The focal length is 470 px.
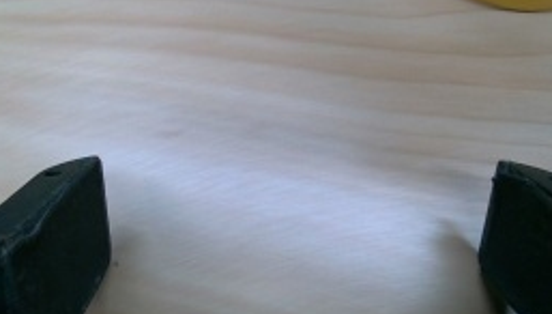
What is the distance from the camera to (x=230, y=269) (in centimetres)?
9.8

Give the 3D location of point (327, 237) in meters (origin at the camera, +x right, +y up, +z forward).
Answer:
(0.011, -0.018, 0.102)

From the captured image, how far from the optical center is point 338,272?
0.099 m

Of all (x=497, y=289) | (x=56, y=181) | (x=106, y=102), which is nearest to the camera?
(x=56, y=181)

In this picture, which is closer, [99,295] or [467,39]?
[99,295]

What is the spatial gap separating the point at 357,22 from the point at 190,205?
70 mm

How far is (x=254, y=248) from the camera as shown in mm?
100

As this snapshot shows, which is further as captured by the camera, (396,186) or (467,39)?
(467,39)

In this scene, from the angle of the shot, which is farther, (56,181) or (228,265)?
(228,265)

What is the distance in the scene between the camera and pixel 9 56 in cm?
12.2

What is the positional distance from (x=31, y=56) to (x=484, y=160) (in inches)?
4.69

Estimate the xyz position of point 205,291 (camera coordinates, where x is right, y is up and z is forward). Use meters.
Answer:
(-0.015, -0.028, 0.095)

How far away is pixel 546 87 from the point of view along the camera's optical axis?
0.124 m

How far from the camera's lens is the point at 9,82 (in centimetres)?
11.8

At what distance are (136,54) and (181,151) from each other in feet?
0.108

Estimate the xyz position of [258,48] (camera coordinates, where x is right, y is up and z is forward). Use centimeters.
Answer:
(-0.5, 2.9, 12.7)

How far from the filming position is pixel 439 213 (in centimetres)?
10.6

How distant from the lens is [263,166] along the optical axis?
0.110 m

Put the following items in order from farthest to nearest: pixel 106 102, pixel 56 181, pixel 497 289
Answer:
pixel 106 102 → pixel 497 289 → pixel 56 181

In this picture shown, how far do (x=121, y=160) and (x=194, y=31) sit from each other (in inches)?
1.69

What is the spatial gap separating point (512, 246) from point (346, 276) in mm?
32

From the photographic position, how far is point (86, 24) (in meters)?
0.129

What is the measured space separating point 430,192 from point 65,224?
0.078m
